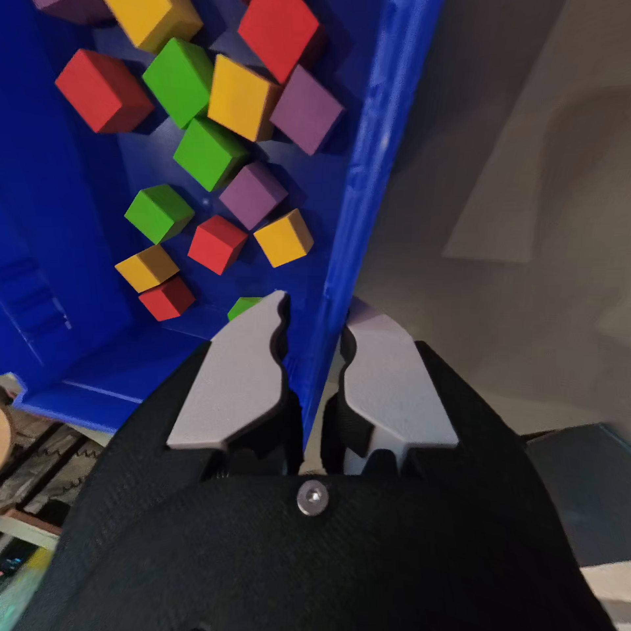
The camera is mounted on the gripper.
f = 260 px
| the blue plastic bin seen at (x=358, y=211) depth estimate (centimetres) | 8.2 |
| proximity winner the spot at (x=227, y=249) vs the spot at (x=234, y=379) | spot at (x=234, y=379) |
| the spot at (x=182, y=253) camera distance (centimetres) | 21.1 |
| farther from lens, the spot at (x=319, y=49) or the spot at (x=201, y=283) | spot at (x=201, y=283) |
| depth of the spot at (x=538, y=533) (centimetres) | 4.8 |
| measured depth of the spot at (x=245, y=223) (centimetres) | 16.1 |
